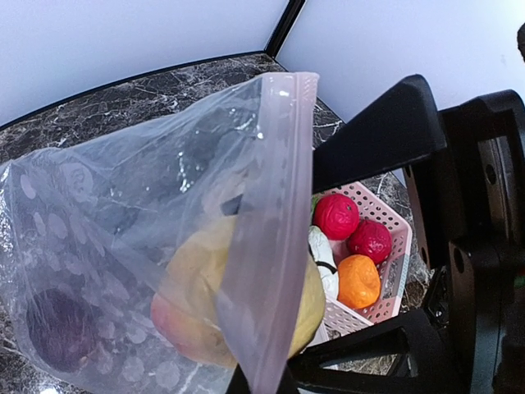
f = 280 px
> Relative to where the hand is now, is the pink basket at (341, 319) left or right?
right
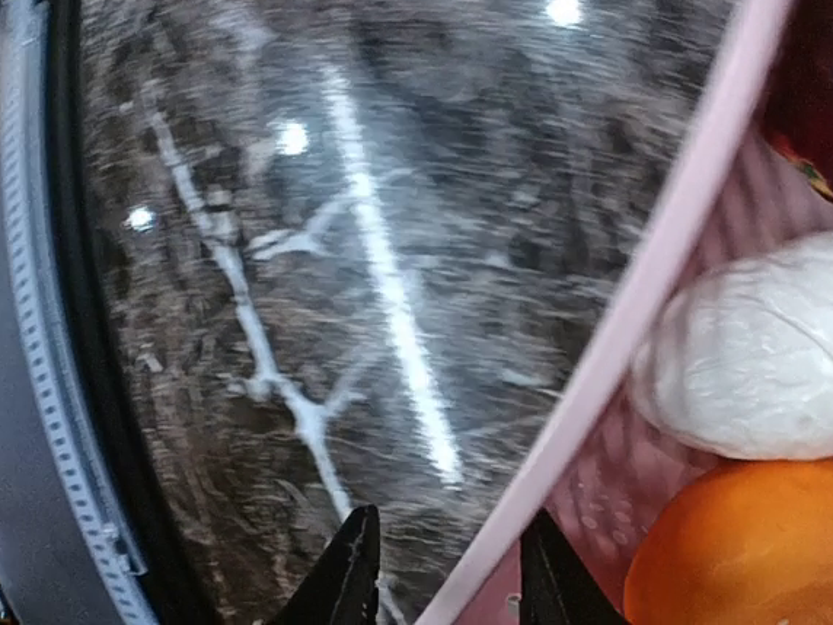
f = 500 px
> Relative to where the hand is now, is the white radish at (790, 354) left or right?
right
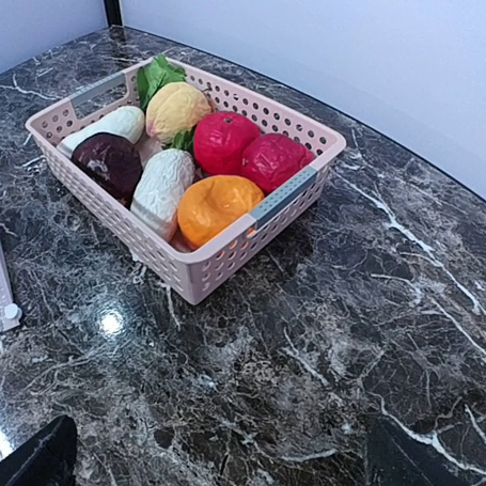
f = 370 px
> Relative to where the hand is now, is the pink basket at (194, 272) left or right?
left
